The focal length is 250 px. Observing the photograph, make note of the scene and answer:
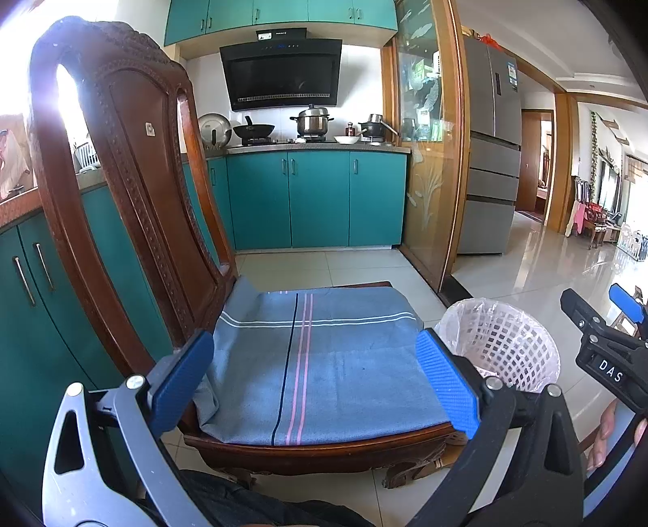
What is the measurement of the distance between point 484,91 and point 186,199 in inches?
79.71

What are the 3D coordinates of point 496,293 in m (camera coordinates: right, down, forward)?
(1.182, 0.211, 1.287)

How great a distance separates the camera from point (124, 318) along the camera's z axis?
195mm

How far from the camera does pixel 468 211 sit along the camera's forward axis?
5.142 feet

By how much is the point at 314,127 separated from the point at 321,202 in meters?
0.58

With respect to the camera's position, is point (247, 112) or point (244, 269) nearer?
point (244, 269)

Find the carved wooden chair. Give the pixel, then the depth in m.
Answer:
[121,170], 0.214 m

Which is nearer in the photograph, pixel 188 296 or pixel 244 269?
pixel 188 296

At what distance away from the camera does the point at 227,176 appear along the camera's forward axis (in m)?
1.55

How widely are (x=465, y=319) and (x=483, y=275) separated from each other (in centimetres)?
140.9

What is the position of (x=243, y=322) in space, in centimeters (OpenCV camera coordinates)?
(-15.0, 12.9, 50.4)

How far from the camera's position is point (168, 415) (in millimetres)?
60

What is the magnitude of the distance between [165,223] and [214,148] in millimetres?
1526

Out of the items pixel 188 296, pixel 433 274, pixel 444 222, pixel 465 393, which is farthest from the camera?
pixel 433 274

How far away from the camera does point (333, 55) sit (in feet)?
4.49

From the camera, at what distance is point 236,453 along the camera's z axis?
0.25 meters

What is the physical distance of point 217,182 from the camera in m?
1.34

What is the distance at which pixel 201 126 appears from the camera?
4.934 ft

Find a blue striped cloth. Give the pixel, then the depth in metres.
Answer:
[324,365], 0.395 metres
